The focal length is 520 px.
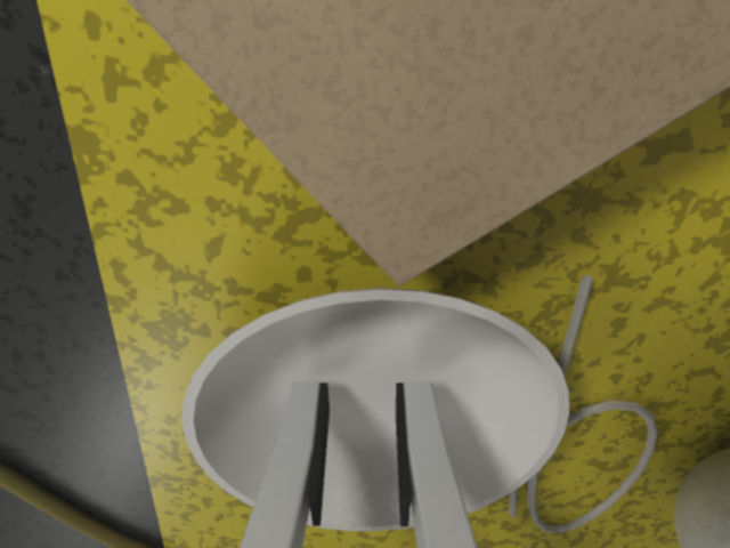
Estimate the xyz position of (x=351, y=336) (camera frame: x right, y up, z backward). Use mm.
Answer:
(-4, -18, -150)

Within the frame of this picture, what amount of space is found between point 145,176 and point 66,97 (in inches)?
0.87

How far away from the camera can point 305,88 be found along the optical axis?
0.284ft

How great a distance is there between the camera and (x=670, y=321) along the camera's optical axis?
0.509 ft

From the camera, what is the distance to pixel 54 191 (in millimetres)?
124

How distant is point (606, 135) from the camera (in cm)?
9.3

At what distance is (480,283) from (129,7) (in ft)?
0.342

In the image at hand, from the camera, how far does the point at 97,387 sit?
0.167 meters

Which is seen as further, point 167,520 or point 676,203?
point 167,520

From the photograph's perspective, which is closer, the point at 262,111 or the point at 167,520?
the point at 262,111

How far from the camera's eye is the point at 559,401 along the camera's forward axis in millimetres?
143

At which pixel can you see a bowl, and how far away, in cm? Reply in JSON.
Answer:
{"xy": [362, 365], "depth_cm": 15.7}

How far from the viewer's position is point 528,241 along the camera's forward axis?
13.6cm

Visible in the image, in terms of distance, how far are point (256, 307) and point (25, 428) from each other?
0.330 feet

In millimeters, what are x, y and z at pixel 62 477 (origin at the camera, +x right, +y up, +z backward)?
(-114, -77, -197)

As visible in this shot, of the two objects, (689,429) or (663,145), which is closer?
(663,145)

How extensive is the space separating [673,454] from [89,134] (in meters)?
0.220

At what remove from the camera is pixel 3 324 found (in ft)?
0.491
